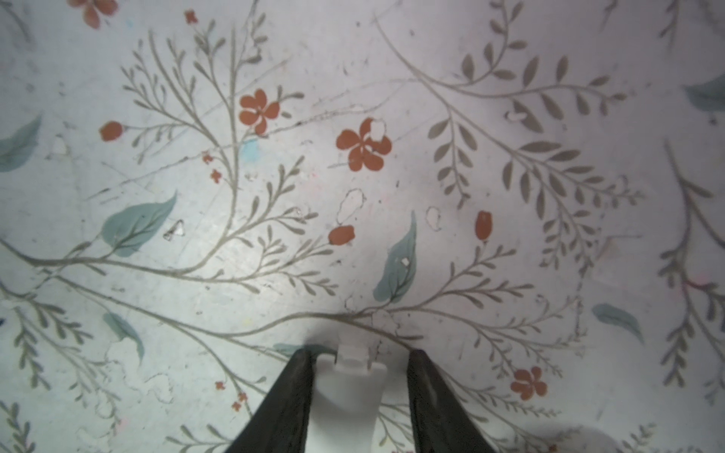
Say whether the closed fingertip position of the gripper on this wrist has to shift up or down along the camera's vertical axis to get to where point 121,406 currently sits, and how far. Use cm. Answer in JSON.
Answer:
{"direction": "down", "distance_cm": 2.0}

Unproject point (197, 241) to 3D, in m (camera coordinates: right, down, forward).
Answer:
(-0.058, 0.007, 0.090)

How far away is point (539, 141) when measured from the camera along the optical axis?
8.3 centimetres

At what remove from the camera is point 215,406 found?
0.334 feet

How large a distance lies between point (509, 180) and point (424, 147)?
3.1cm

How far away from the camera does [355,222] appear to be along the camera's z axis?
0.290 ft

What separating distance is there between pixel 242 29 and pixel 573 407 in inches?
6.89

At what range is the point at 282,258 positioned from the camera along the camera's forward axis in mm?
91

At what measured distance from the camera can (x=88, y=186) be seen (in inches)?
3.44

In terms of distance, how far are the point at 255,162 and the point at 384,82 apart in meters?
0.049

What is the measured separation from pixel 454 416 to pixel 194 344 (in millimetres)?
94

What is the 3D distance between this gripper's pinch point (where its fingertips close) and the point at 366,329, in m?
0.013

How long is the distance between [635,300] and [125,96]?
188mm

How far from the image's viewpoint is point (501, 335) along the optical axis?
0.095 meters

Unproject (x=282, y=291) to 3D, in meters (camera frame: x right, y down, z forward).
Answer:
(-0.028, 0.025, 0.093)

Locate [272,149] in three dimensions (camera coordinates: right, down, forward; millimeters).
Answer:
(-29, -22, 85)

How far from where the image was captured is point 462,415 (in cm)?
6.4

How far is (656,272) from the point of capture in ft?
0.296

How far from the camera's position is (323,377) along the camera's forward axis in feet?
0.299

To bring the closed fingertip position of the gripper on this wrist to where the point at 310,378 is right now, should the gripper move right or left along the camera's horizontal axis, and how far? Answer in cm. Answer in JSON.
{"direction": "left", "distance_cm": 1.7}

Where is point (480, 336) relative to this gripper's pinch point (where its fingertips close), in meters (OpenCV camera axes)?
(0.046, -0.010, 0.001)

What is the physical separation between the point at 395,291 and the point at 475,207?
3.9 cm
